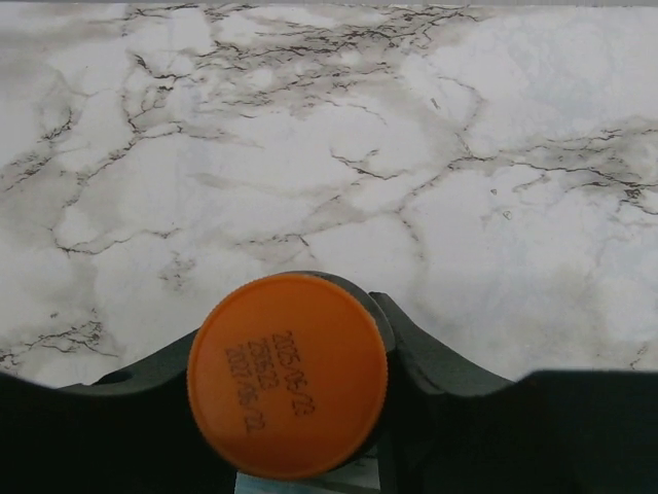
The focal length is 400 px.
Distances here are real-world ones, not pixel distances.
The segment joining the point at (247, 315) and the point at (502, 338) has a length of 112mm.
The range from the camera to the point at (410, 209) is 164mm.
In this image, the depth of the point at (42, 57) is roughly 201mm.
The direct distance between the point at (46, 369) and the point at (472, 93) works out to 212mm.
The point at (247, 315) is at a depth of 71mm.
The estimated depth of the point at (472, 93) from the camera is 176mm.
